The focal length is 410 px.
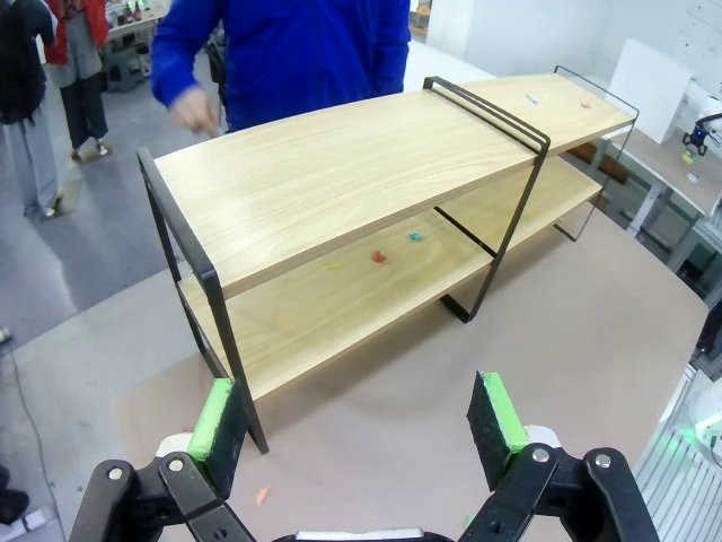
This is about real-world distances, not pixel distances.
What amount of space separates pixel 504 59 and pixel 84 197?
2470 mm

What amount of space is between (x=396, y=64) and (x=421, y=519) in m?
0.817

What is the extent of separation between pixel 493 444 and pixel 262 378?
0.362 m

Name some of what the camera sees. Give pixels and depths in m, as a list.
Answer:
- table (372,453): 0.538 m
- shelves (340,182): 0.368 m

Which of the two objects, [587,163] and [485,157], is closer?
[485,157]

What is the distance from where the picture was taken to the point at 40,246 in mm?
1737

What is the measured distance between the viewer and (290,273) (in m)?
0.536

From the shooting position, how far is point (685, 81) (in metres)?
1.370

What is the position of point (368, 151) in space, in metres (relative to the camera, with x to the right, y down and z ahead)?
(0.008, -0.129, 0.409)

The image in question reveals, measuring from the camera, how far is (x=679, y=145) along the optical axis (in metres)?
1.730

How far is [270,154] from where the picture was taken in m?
0.391

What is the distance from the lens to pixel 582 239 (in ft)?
2.928

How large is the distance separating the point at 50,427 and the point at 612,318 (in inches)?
70.87

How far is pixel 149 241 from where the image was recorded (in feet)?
6.029

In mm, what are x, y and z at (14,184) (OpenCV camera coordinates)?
(-2408, -642, 2051)

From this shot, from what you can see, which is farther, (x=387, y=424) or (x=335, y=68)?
(x=335, y=68)

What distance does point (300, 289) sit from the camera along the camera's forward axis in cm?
52.0

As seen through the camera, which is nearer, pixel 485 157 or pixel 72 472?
pixel 485 157
